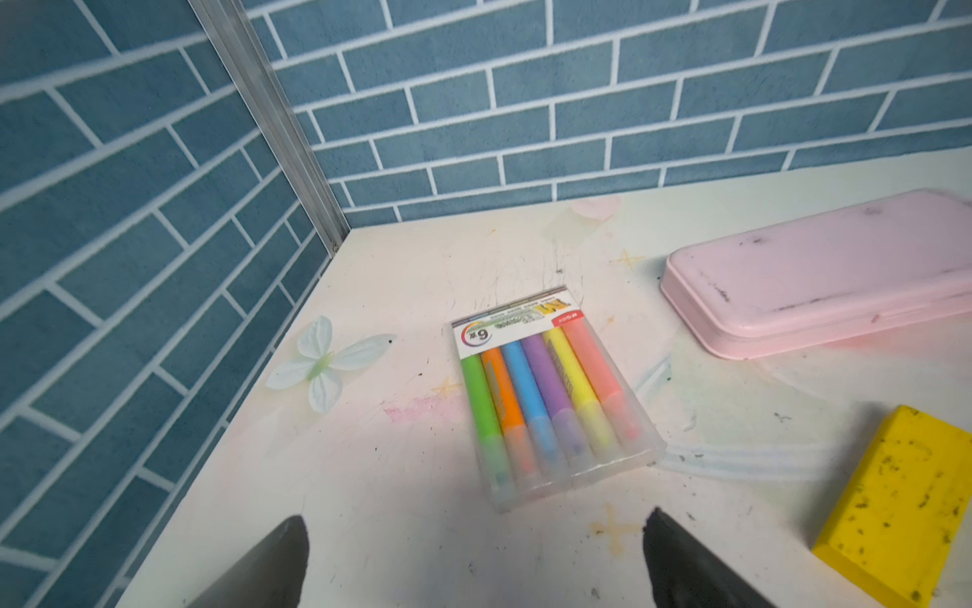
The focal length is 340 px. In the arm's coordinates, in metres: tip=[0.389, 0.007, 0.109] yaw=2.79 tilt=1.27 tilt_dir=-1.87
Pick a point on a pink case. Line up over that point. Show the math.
Pink case: at (821, 274)
Going straight down, the gripper lands at: (513, 595)
Offset right in the image ~ 0.210 m
Offset up in the image ~ 0.141 m
Image right, in the arm's axes = (cos(yaw), sin(yaw)) = (cos(2.79), sin(2.79)) = (-0.939, 0.344)
Image up, in the arm's axes = (-sin(yaw), cos(yaw)) = (-0.344, -0.939)
Move = offset right * image right + offset up * image up = 0.210 * (-0.939, 0.344) + 0.141 * (-0.344, -0.939) = (-0.246, -0.060) m
Goal = tip + move = (0.389, 0.007) + (-0.246, -0.060) = (0.143, -0.053) m
Distance to move = sqrt((-0.246)**2 + (-0.060)**2) = 0.253 m
Lined up to begin with (within 0.02 m)? 0.253 >= 0.02, so no
